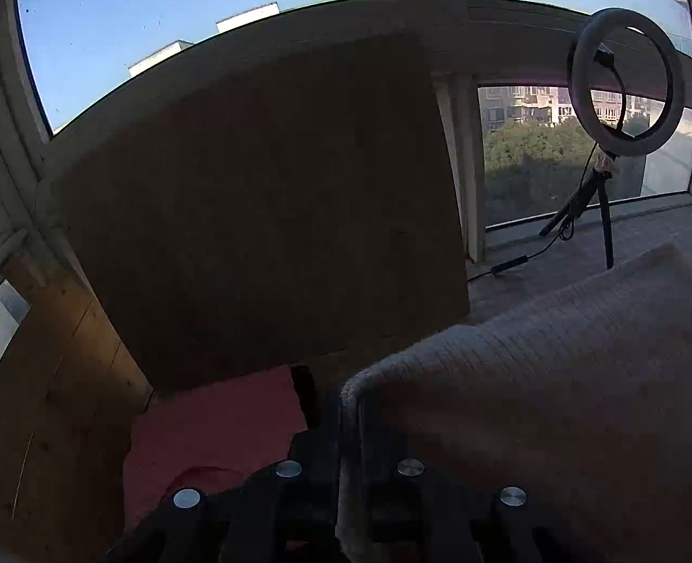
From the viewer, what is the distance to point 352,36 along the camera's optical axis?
0.981ft

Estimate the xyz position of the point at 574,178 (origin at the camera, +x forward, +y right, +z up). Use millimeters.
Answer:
(541, 473, 228)

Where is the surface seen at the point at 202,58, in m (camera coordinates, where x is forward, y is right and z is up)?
(0.288, -0.164, 0.261)

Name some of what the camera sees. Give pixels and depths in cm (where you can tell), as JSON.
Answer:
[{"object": "sweater", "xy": [570, 398]}, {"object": "board", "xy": [259, 194], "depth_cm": 35.7}]

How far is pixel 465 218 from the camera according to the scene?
526 mm

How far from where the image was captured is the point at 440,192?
15.00 inches

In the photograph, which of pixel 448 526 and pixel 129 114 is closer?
pixel 448 526

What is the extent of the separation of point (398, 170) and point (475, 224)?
0.724ft

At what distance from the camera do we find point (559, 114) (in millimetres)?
461

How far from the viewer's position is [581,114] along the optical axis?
341mm

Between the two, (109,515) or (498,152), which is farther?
(498,152)

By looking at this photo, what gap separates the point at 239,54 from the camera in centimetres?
29.6

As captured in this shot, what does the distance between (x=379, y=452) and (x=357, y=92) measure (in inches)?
14.02

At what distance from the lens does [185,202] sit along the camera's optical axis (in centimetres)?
34.7

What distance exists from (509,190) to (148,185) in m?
0.59

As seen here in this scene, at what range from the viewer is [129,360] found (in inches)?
18.50

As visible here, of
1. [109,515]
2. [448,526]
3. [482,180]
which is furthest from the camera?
[482,180]
